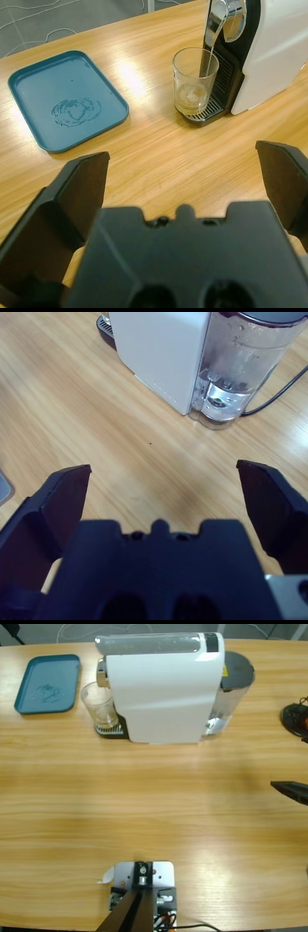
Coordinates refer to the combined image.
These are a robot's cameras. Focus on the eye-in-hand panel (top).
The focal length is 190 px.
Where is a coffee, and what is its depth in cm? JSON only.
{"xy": [192, 103], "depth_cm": 33.4}
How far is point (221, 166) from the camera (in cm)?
34.1
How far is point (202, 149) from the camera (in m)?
0.35
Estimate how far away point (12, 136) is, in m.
0.34
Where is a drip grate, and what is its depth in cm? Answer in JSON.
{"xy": [209, 112], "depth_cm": 36.4}
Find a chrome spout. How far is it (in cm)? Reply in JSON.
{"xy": [217, 26], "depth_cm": 24.6}
